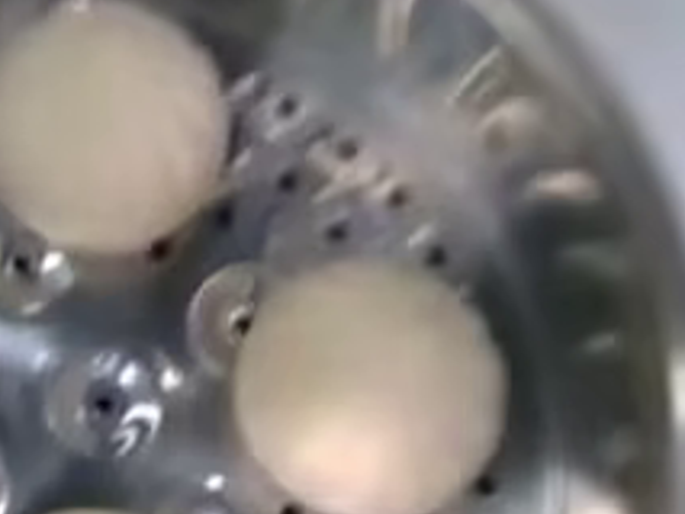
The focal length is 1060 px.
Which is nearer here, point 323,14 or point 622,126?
point 622,126

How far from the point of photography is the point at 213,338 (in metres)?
0.32

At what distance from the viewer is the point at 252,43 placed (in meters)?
0.36

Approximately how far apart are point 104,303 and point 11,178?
0.05 metres

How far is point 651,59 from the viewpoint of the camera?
2.008ft

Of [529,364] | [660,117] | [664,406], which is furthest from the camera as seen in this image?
[660,117]

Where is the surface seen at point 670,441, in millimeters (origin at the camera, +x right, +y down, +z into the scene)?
(79, 46, 279)

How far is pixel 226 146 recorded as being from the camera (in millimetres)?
324

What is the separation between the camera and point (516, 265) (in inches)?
12.94

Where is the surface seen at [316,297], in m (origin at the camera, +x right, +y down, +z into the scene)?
(-0.008, 0.011, 0.301)

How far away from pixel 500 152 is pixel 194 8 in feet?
0.37

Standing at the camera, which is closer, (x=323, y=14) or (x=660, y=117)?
(x=323, y=14)

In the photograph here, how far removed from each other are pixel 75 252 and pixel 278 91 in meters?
0.09

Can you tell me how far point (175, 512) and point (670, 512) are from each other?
0.428ft

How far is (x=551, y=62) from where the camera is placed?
12.17 inches

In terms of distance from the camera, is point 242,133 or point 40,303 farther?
point 242,133

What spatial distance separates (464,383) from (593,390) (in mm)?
36

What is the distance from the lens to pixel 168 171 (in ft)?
1.00

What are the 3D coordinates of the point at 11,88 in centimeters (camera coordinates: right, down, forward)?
(-9.8, -5.1, 30.7)

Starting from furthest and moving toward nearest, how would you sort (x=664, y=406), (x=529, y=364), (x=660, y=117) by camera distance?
(x=660, y=117) > (x=529, y=364) > (x=664, y=406)

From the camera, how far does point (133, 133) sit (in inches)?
11.90

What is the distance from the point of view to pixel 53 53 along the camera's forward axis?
307 mm

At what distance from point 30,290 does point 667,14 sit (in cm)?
42.8
